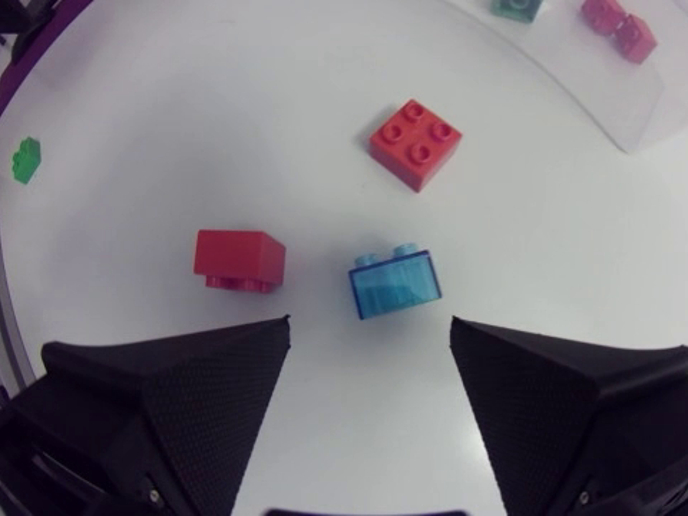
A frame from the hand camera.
Which one, the small translucent blue brick at (394, 284) or the green brick at (525, 13), is not the rightmost of the two? Answer: The small translucent blue brick
If a person described the green brick at (525, 13) as being to the left of the small translucent blue brick at (394, 284) here, did they make an error? Answer: Yes
